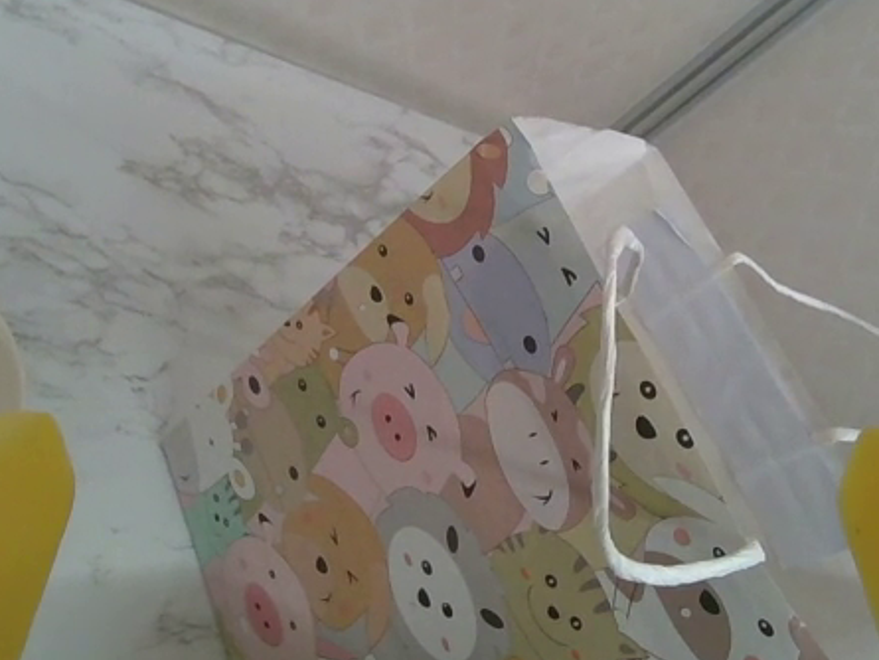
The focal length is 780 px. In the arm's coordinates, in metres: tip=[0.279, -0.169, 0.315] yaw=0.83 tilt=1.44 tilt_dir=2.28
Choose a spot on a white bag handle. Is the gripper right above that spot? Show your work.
White bag handle: at (625, 568)
Spot straight below the gripper: below the image
Offset right in the image: about 0.118 m
Offset up in the image: about 0.049 m
Image right, in the arm's axes = (cos(yaw), sin(yaw)) = (cos(0.83), sin(0.83)) = (0.675, 0.738)
Image up, in the arm's axes = (-sin(yaw), cos(yaw)) = (-0.738, 0.675)
Move = offset right * image right + offset up * image up = 0.118 * (0.675, 0.738) + 0.049 * (-0.738, 0.675) = (0.043, 0.120) m
Target = tip + move = (0.279, -0.169) + (0.043, 0.120) = (0.322, -0.049) m
Distance to move = sqrt(0.043^2 + 0.120^2) = 0.127 m
Lined up (within 0.02 m)? 0.127 >= 0.02, so no
